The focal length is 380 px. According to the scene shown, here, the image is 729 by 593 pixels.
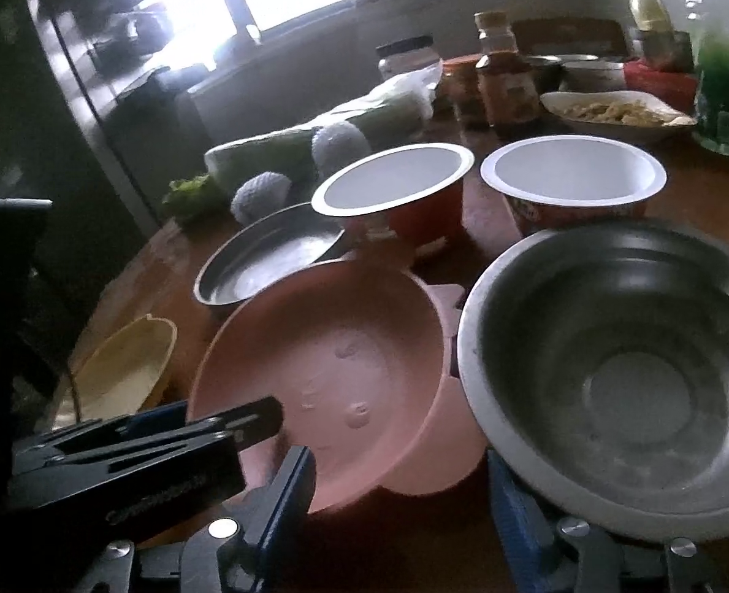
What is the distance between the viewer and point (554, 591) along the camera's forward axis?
1.96 inches

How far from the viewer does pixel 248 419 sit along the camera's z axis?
0.15 m

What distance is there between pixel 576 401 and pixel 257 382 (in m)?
0.16

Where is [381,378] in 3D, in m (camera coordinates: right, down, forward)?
(0.008, 0.039, 0.176)

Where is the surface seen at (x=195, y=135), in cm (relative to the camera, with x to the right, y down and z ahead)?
(-63.0, -61.3, 122.6)

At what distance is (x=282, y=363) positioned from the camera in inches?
7.99

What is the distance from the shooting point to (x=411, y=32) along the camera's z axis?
3.730ft

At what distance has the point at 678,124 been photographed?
0.25 m

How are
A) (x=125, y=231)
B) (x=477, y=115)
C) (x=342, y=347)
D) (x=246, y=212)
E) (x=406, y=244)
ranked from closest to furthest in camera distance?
(x=342, y=347) → (x=406, y=244) → (x=246, y=212) → (x=477, y=115) → (x=125, y=231)

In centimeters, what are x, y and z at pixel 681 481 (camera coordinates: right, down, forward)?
(11.5, 6.3, 8.9)

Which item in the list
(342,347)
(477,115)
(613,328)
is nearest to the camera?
(613,328)

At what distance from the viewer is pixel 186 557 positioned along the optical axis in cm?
6.0

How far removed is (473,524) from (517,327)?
0.08 m

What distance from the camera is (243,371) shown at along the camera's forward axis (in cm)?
19.8

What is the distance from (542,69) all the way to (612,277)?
1.545 feet

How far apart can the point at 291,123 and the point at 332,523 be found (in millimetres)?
1458

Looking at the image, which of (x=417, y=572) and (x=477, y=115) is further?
(x=477, y=115)

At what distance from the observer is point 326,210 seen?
0.23m

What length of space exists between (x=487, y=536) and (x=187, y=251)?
468 mm

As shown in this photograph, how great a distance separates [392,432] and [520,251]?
0.10 m

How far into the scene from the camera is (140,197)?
89.6cm

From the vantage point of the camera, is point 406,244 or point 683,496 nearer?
point 683,496
